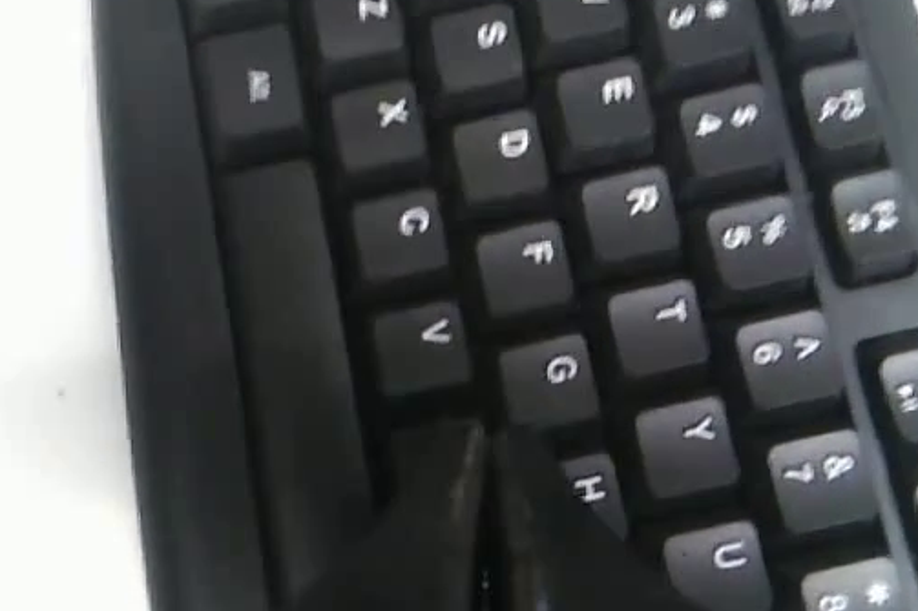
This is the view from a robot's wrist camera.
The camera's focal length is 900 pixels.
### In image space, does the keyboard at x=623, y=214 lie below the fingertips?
No.

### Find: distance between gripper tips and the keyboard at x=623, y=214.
5.8 centimetres.

